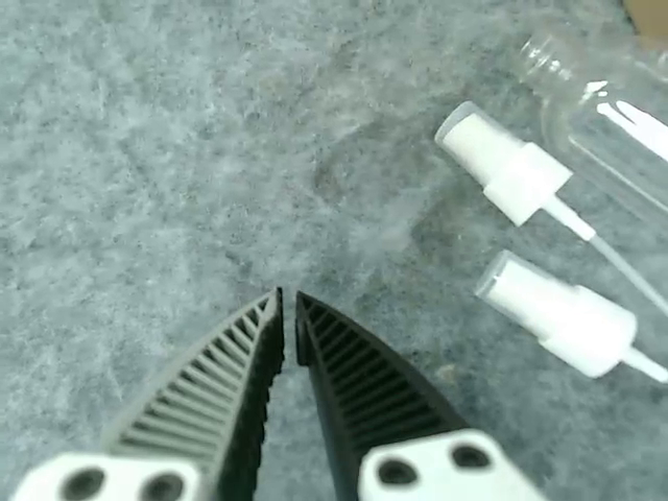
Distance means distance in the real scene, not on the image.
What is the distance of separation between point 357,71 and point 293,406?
11.0 centimetres

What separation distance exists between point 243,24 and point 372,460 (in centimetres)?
14.9

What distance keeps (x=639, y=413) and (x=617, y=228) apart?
5.5 cm

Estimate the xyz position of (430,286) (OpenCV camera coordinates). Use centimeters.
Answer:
(3.0, 1.0, 14.4)

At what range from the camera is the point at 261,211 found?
0.150 m

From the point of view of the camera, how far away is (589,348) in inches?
5.02

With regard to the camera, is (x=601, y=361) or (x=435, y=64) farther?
(x=435, y=64)

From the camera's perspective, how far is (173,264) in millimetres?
148

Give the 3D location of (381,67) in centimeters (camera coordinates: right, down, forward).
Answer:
(1.6, -6.3, 15.9)

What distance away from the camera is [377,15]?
0.535 ft

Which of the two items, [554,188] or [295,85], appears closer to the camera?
[554,188]

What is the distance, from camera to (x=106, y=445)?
0.081 meters

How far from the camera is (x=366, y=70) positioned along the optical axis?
0.521ft

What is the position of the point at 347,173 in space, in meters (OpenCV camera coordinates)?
(0.005, -0.026, 0.152)

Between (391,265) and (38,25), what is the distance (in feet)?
0.492

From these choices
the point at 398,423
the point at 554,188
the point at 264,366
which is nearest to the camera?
the point at 398,423

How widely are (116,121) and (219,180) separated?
0.041 metres

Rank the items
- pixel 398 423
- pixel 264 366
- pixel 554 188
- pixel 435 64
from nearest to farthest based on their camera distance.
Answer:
1. pixel 398 423
2. pixel 264 366
3. pixel 554 188
4. pixel 435 64

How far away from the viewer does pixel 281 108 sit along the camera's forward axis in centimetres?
15.7

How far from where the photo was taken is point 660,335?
0.459ft

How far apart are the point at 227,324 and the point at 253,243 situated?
0.039m

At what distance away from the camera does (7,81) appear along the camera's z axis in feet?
0.530

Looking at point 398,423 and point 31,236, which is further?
point 31,236
